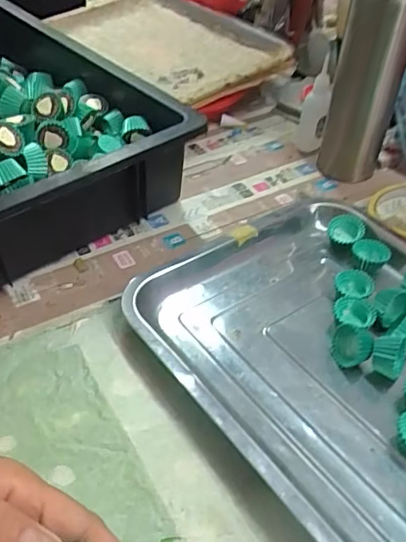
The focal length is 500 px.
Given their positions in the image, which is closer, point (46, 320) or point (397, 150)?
point (46, 320)

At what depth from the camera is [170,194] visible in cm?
52.0

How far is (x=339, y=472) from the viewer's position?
32.1 centimetres

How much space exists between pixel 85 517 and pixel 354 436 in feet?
0.66

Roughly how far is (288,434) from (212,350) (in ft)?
0.29

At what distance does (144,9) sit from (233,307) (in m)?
0.60

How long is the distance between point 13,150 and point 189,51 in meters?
0.38

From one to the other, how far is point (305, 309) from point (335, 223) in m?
0.11

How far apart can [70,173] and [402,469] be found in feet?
1.08

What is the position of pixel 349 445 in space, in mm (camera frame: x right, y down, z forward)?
(99, 119, 337)

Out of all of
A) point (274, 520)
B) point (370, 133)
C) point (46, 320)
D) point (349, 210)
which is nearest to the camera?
point (274, 520)

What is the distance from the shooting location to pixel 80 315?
421 millimetres

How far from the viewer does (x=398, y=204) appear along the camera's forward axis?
54.5 cm

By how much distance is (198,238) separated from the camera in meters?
0.50

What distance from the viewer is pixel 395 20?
469 mm

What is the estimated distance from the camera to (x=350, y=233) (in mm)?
481

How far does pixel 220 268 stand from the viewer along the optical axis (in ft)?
1.49

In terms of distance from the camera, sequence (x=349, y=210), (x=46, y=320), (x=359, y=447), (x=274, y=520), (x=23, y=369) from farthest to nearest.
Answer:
(x=349, y=210)
(x=46, y=320)
(x=23, y=369)
(x=359, y=447)
(x=274, y=520)

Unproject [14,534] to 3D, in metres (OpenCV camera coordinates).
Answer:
(-0.076, 0.106, 0.189)

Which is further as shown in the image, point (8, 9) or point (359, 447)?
point (8, 9)

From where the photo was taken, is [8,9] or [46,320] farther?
[8,9]

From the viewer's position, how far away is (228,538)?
28.9 centimetres

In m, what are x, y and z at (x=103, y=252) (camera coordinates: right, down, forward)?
(-0.097, -0.018, 0.483)
